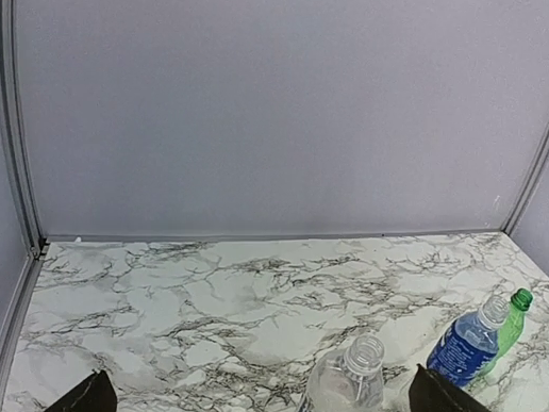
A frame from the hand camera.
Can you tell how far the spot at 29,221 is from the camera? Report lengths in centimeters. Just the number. 54.7
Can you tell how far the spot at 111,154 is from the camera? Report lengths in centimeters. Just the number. 54.8
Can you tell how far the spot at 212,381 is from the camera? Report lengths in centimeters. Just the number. 41.0
